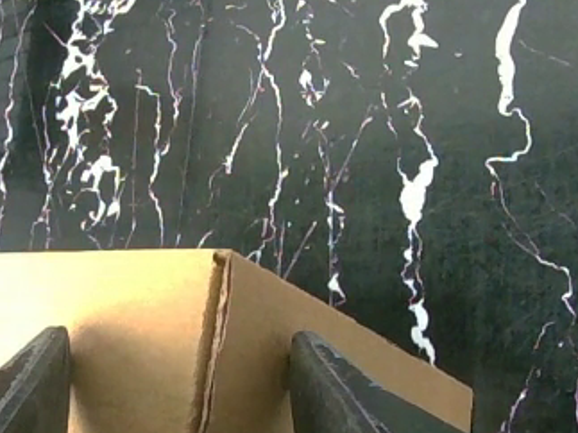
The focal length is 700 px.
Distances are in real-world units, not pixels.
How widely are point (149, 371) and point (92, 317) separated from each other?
20mm

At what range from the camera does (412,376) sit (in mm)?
220

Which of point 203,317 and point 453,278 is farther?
point 453,278

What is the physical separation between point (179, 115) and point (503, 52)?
168 mm

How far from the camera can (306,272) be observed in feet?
1.068

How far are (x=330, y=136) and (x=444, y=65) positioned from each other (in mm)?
58

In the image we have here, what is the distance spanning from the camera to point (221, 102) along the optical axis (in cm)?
37.5

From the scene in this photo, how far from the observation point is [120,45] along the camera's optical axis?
42.2 cm

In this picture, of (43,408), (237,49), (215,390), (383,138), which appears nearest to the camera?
(43,408)

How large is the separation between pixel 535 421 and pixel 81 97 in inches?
12.25

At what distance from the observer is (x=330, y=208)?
328mm

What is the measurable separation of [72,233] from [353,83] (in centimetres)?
18.5

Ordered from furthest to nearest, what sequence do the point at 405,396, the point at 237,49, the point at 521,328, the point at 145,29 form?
1. the point at 145,29
2. the point at 237,49
3. the point at 521,328
4. the point at 405,396

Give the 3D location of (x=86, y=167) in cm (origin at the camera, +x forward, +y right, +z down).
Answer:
(41.2, -12.2, -3.0)

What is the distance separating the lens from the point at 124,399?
0.133 metres

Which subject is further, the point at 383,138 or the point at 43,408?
the point at 383,138

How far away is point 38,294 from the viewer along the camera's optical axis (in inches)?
6.03

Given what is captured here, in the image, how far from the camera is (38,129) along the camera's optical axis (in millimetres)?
443

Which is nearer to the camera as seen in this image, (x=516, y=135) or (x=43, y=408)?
(x=43, y=408)

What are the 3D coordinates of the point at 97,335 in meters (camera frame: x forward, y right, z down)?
(0.141, -0.040, 0.025)

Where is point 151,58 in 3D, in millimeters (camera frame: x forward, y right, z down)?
(408, -81, -92)

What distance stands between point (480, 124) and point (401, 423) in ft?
0.748

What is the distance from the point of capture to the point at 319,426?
11.5 centimetres
